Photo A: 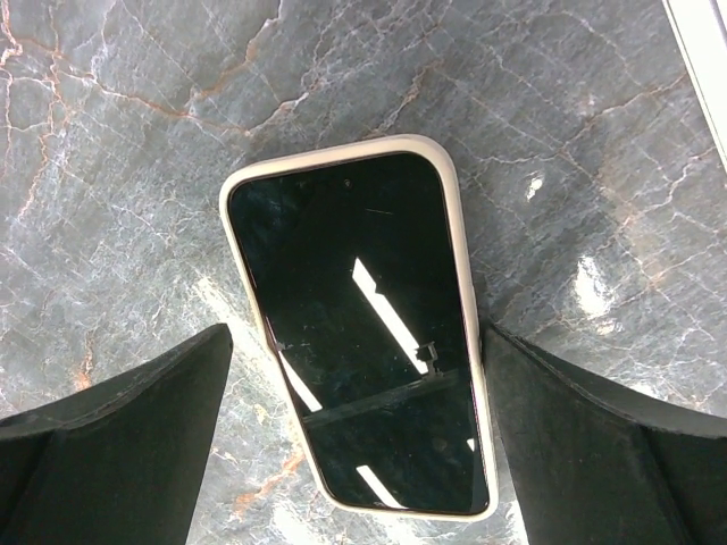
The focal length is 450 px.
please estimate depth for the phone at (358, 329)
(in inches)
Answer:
Approx. 6 inches
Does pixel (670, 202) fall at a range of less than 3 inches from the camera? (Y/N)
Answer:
N
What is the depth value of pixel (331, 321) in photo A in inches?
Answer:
Approx. 6 inches
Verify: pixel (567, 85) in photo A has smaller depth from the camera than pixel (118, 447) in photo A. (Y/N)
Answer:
N
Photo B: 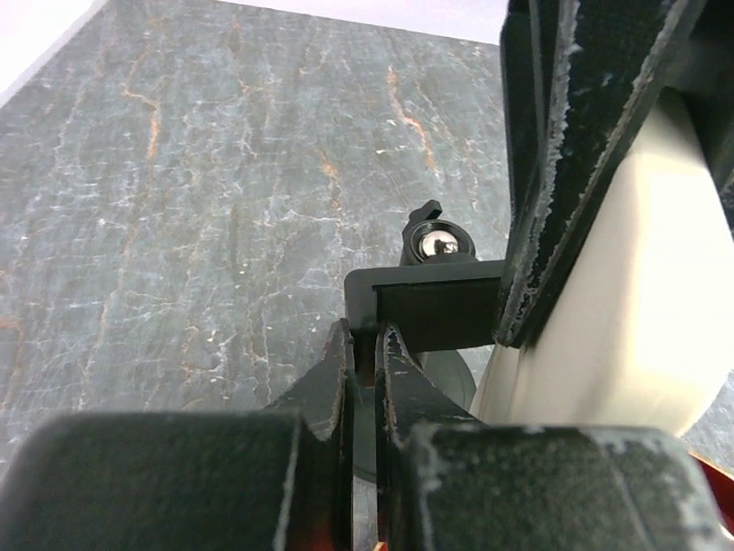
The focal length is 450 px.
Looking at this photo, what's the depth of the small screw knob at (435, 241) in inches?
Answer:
Approx. 7 inches
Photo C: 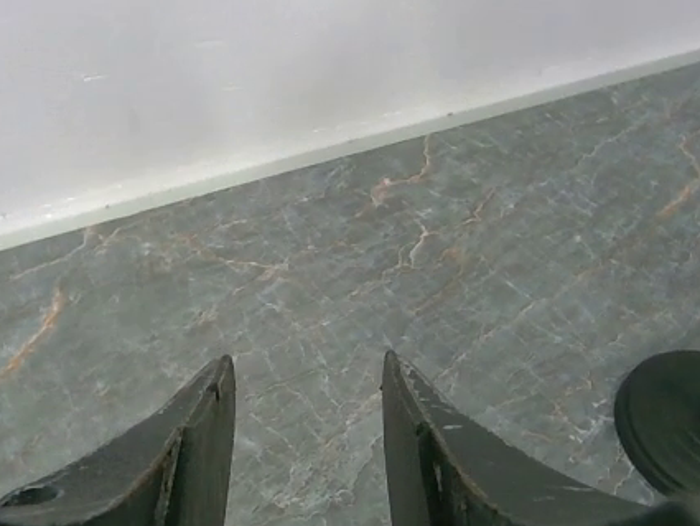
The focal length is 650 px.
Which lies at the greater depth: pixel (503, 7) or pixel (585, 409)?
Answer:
Pixel (503, 7)
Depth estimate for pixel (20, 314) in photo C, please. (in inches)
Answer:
Approx. 17 inches
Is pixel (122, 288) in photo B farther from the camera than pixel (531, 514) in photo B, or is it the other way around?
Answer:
Pixel (122, 288) in photo B
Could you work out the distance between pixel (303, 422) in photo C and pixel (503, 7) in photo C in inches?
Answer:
Approx. 16 inches
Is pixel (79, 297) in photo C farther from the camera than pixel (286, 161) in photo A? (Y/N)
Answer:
Y
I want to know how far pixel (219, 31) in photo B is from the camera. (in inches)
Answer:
Approx. 21 inches
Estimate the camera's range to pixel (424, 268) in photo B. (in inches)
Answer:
Approx. 6 inches
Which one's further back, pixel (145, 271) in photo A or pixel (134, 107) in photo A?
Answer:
Pixel (145, 271) in photo A
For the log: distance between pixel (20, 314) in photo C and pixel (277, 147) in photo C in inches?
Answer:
Approx. 10 inches
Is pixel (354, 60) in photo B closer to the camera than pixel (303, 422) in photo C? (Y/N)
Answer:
N
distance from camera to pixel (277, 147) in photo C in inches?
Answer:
Approx. 23 inches
